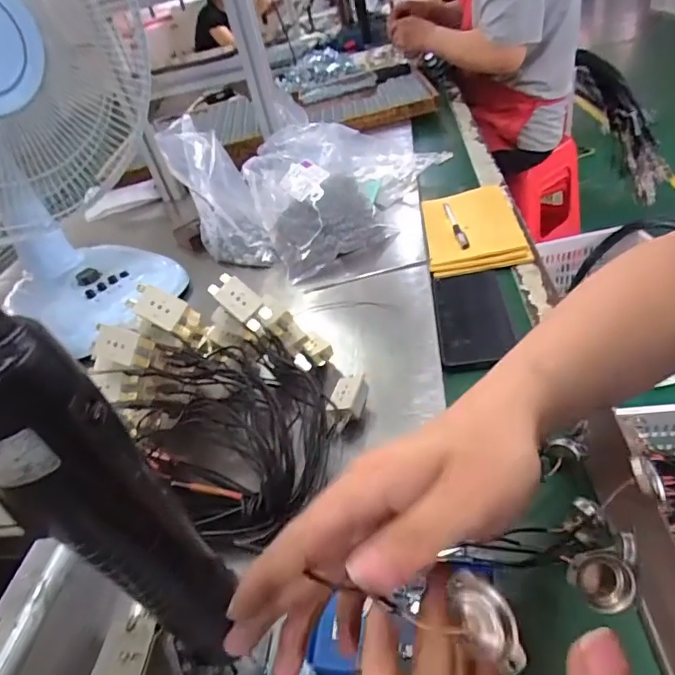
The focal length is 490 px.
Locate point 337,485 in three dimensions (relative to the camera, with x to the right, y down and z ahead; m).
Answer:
(0.000, 0.064, 0.212)

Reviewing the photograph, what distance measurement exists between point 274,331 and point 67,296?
0.39 metres

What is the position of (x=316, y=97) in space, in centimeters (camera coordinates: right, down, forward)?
(-6.7, -76.9, 157.5)

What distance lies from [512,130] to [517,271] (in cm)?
103.0

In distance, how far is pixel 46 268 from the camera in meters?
0.75

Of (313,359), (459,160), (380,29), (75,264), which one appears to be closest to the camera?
(313,359)

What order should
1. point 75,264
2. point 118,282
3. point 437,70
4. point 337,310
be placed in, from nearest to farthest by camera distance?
point 337,310 → point 118,282 → point 75,264 → point 437,70

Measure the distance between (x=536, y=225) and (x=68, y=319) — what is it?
5.861ft

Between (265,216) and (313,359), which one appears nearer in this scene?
(313,359)

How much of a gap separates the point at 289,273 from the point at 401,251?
0.553 feet

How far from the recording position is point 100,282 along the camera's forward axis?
0.68m

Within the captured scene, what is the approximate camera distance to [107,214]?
1.09m

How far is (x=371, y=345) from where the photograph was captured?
54.0 centimetres

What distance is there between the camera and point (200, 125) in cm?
141.4

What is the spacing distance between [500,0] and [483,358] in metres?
1.02

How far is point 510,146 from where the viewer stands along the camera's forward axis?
1.48 metres

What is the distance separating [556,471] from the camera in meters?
0.38

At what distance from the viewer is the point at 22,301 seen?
70.4cm

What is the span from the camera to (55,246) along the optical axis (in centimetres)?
75.1

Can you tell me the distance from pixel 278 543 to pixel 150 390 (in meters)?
0.29

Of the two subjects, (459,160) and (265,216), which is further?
(459,160)

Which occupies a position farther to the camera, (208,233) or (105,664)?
(208,233)

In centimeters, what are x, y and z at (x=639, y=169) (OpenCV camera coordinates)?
(131.2, -73.0, 214.0)
